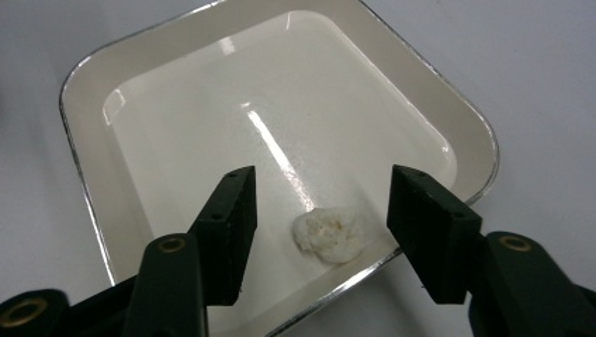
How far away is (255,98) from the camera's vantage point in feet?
0.495

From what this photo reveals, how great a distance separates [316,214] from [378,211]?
1.04 inches

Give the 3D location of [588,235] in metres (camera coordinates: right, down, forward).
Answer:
(0.115, 0.027, 0.120)

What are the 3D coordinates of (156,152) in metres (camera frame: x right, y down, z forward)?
(-0.064, -0.007, 0.139)

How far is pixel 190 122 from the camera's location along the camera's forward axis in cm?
14.5

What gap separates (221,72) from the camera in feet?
0.524

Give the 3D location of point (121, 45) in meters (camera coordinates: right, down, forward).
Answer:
(-0.086, -0.060, 0.148)

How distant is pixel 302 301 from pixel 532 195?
4.15 inches

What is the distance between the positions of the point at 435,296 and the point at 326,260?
0.150 ft

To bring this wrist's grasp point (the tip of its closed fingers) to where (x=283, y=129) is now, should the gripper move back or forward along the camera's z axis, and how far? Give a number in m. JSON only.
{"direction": "forward", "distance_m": 0.030}

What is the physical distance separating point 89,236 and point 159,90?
0.249 ft

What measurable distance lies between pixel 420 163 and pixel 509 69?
0.263 feet

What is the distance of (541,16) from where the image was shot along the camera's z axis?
0.176 meters

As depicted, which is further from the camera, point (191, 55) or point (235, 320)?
point (191, 55)

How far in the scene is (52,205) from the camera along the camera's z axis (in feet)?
0.428

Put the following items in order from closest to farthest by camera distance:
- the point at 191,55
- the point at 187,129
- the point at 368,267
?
the point at 368,267 < the point at 187,129 < the point at 191,55

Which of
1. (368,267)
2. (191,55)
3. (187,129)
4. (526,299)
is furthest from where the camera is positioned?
(191,55)

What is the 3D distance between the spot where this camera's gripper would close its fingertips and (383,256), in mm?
32

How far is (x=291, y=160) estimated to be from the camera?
0.441ft

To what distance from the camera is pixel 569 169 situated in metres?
0.133

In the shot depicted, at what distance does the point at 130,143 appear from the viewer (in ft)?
0.463

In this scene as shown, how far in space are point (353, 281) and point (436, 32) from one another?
0.148m

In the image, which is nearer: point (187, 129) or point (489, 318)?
point (489, 318)

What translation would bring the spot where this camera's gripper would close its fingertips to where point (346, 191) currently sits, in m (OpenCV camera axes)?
(0.012, 0.003, 0.015)

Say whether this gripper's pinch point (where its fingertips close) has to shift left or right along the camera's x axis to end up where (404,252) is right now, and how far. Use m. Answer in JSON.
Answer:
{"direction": "right", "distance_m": 0.021}

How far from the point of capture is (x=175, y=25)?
155 mm

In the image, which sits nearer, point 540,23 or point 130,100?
point 130,100
